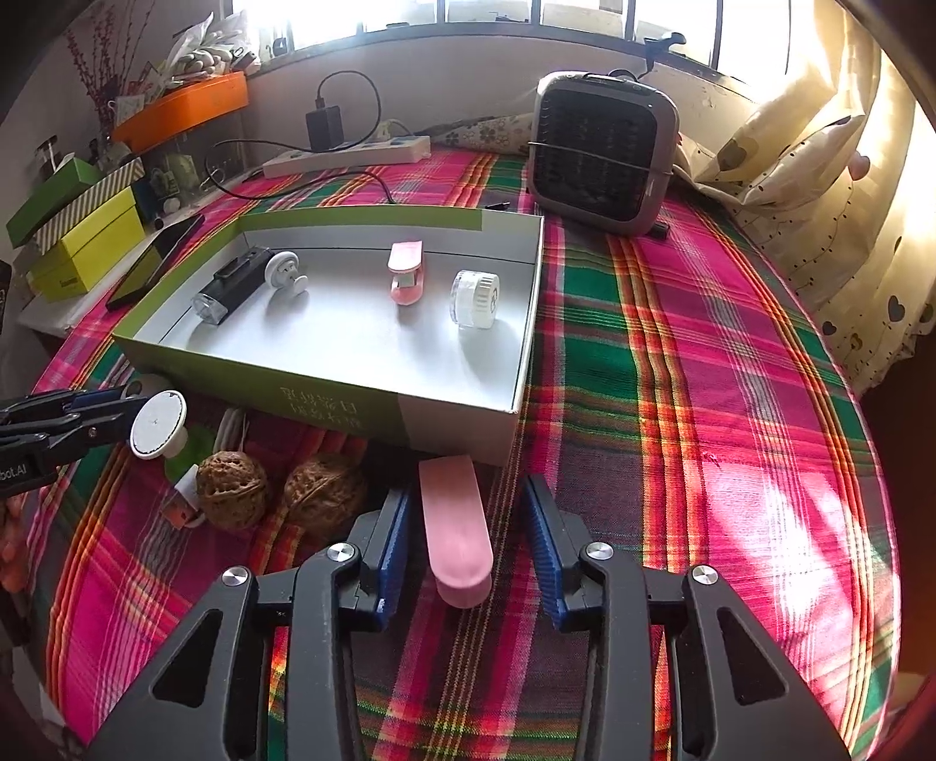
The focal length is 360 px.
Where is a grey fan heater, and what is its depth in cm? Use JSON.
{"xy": [602, 146], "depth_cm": 21.0}
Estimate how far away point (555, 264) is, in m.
0.227
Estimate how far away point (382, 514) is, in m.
0.097
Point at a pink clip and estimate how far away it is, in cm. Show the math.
Pixel: (453, 511)
Endpoints: (426, 536), (487, 528)
Size in pixels = √((487 − 426)² + (536 − 528)²) = 62 px
Actual size ≈ 1.7 cm
Depth = focal length × actual size ÷ size in pixels = 360 × 1.7 ÷ 62 = 9.9 cm
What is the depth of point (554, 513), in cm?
9.7
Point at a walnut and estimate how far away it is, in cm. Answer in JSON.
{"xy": [229, 479], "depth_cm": 10.2}
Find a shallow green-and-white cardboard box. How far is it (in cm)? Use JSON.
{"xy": [339, 357], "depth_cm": 16.9}
